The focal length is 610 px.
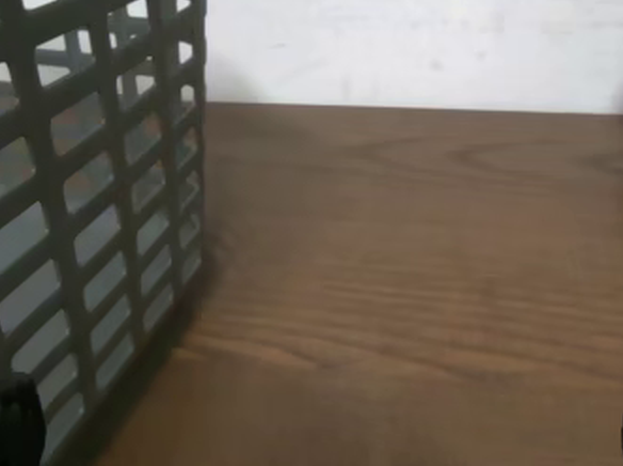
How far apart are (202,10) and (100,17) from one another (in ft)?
0.239

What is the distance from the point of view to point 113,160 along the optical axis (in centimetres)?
22.4

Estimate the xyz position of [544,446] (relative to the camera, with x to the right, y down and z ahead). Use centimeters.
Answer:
(10.8, 9.9, 28.7)

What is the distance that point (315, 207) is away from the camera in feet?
1.517

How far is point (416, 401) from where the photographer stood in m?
0.312

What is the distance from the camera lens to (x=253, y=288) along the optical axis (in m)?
0.388

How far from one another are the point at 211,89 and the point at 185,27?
398mm

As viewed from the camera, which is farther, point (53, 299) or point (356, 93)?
point (356, 93)

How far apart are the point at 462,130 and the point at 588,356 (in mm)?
282

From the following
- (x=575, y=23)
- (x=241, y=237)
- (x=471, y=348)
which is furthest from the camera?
(x=575, y=23)

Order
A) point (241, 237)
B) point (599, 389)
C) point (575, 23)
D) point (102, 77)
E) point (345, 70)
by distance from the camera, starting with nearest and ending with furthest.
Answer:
1. point (102, 77)
2. point (599, 389)
3. point (241, 237)
4. point (575, 23)
5. point (345, 70)

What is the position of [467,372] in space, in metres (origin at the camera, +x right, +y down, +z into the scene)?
(0.083, 0.073, 0.325)

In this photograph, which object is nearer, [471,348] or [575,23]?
[471,348]

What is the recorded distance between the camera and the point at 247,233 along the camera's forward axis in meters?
0.437

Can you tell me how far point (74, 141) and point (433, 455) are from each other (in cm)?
20.6

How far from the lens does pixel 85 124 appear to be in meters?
0.205

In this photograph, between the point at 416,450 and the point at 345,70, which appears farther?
the point at 345,70

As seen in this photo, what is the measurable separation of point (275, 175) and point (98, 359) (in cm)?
27.3

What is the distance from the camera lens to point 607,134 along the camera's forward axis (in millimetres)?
544

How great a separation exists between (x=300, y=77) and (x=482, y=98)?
0.185 meters

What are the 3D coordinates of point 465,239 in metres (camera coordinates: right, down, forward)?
(0.107, 0.004, 0.421)

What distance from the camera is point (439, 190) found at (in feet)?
1.555

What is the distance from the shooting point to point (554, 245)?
411 millimetres
